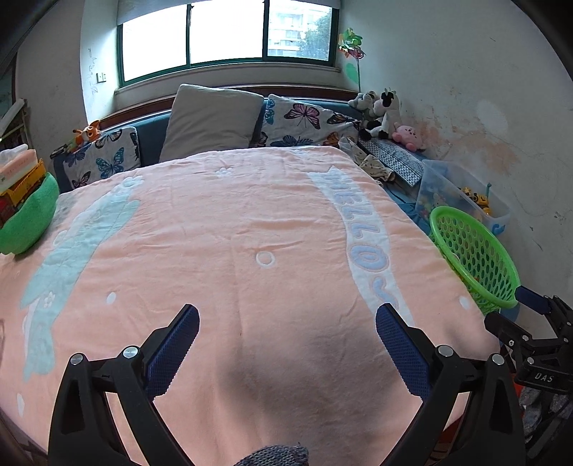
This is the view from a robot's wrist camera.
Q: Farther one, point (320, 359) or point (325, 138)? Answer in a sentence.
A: Point (325, 138) sits farther back.
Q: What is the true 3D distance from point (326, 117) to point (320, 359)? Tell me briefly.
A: Straight line: 127.0 cm.
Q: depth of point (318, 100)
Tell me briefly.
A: 123.9 cm, roughly.
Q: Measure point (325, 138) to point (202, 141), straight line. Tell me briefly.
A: About 67.0 cm.
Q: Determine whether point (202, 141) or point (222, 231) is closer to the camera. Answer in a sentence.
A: The nearer one is point (222, 231).
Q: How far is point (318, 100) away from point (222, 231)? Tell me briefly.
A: Around 135.4 cm.
